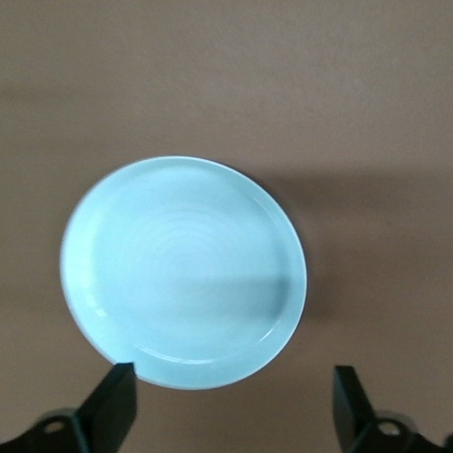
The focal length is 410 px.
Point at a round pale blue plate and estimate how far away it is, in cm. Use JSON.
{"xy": [183, 269], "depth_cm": 31.9}
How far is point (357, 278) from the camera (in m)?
0.316
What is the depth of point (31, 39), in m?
0.289
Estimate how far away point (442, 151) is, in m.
0.289
